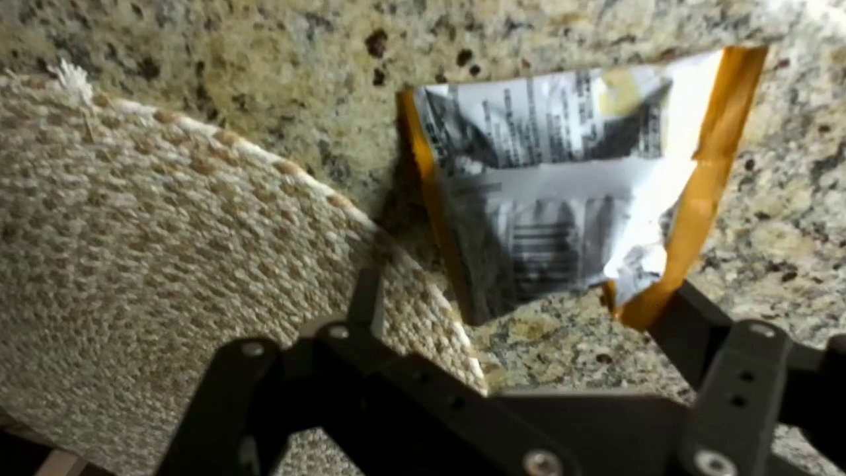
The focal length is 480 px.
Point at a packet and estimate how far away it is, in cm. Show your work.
Position in the image: (555, 192)
Edges: (430, 221), (726, 182)
Size in pixels = √((726 − 430)² + (221 − 182)²) = 299 px
True size ≈ 9.9 cm
Depth = focal length × true size ÷ size in pixels = 480 × 9.9 ÷ 299 = 15.9 cm
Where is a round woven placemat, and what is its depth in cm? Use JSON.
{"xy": [165, 264], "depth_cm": 24.3}
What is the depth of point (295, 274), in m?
0.232
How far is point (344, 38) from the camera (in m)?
0.166
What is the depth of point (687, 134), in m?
0.148
